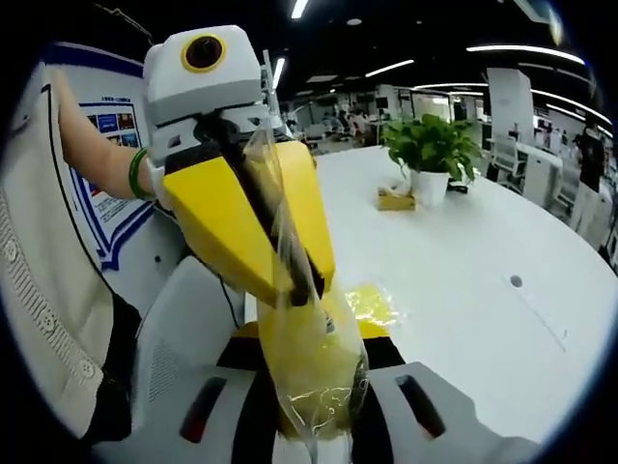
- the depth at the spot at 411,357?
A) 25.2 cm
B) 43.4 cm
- A
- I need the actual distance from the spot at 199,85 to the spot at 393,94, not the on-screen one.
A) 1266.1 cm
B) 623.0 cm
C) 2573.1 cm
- B
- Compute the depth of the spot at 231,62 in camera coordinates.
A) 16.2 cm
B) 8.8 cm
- B
